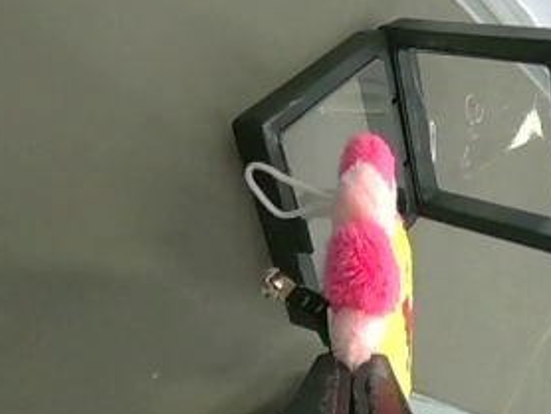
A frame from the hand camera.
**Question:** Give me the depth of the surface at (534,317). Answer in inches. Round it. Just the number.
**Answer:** 16

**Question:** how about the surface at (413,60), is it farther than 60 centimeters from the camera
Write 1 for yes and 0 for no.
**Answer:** 0

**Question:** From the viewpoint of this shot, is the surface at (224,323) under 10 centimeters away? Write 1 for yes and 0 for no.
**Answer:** 0

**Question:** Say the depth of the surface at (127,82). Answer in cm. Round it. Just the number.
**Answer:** 17

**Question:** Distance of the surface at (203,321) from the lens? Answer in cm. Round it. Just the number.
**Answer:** 20

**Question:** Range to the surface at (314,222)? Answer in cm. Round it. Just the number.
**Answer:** 22

